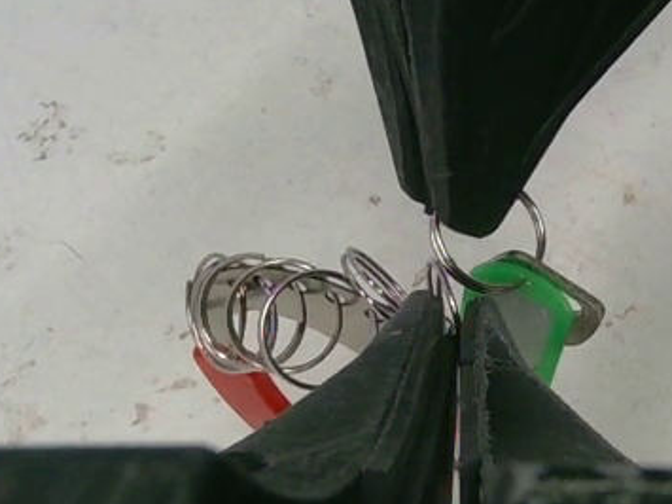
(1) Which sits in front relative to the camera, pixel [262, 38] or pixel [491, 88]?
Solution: Pixel [491, 88].
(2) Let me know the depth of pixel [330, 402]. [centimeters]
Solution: 9.5 centimetres.
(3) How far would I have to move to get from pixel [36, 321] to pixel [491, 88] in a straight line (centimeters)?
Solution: 25.9 centimetres.
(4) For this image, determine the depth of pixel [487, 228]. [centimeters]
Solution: 14.2 centimetres.
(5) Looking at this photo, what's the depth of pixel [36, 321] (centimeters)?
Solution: 34.0 centimetres.
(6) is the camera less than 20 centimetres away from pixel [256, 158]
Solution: No.
